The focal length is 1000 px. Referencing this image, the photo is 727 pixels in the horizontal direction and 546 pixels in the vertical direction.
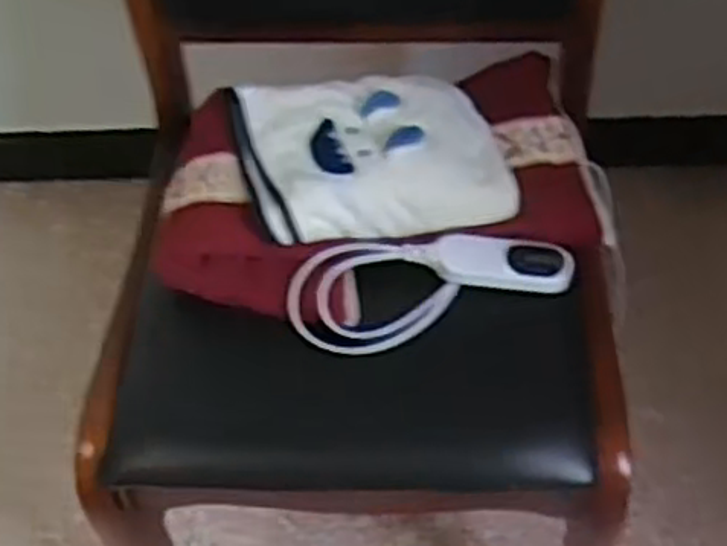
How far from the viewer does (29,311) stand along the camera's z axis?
1.50 metres

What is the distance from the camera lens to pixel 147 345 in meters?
0.84

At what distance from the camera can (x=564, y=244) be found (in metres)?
0.86

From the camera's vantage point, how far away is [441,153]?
0.86 meters

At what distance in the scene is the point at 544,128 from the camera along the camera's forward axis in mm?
925

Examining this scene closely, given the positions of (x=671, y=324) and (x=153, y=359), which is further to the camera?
(x=671, y=324)

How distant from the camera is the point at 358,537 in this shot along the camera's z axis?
1183mm

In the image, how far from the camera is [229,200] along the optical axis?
85.8 centimetres

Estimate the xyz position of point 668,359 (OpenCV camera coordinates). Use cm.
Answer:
(44.4, 12.6, 144.1)

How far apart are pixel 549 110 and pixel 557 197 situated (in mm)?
116

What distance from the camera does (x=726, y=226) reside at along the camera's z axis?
57.21 inches

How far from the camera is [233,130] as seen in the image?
0.89 m

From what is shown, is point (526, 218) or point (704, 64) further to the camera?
point (704, 64)

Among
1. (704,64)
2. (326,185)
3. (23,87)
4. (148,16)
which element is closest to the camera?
(326,185)

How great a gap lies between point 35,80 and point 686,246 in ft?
4.32

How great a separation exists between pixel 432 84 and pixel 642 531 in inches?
24.15

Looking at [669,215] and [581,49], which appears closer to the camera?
[581,49]

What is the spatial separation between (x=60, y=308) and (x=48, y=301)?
0.070 feet

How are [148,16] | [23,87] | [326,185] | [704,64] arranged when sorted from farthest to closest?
[23,87]
[704,64]
[148,16]
[326,185]

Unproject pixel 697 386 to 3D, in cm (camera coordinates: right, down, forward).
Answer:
(47.8, 16.3, 141.4)

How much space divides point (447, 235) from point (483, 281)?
0.163 ft

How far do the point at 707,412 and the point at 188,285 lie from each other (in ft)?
2.77

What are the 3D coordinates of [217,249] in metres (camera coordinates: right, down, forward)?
(-0.125, -0.020, 0.856)
